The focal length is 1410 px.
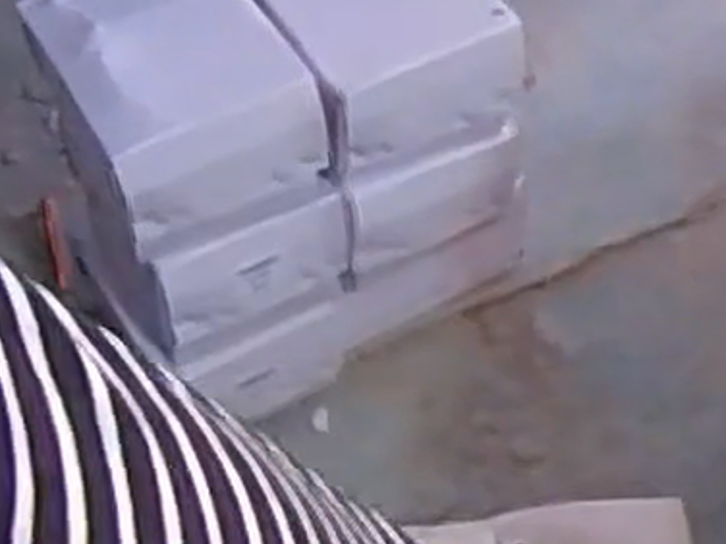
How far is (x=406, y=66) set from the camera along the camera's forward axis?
0.852 metres

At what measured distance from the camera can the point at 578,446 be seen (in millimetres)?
1031

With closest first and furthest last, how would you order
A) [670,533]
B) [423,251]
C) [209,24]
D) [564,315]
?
[670,533] < [209,24] < [423,251] < [564,315]

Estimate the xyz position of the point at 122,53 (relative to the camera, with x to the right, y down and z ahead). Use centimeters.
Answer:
(-14.6, -13.3, 87.1)

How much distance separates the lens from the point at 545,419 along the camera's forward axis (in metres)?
1.053

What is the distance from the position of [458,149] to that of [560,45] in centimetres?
40.5

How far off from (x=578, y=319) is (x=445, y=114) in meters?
0.264

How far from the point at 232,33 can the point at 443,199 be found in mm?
188

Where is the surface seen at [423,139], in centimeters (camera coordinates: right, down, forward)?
(3.9, -8.5, 90.4)

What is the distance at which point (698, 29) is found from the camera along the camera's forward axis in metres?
1.264

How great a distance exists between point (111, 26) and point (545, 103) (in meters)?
0.506

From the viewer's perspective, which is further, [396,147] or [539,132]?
[539,132]

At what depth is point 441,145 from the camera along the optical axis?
92.0 cm

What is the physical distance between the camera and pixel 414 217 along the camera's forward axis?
0.962 metres

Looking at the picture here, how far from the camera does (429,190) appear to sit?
37.35 inches

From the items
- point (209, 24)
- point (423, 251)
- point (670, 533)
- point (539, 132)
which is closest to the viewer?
point (670, 533)

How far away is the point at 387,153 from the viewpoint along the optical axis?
2.932 feet

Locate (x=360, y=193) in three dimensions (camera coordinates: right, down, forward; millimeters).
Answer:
(-2, -51, 921)

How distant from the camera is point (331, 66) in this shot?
2.836 ft

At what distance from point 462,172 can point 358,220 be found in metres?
0.080

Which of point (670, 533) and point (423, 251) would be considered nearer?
point (670, 533)

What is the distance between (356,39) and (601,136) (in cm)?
44.1

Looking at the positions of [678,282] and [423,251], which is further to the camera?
[678,282]
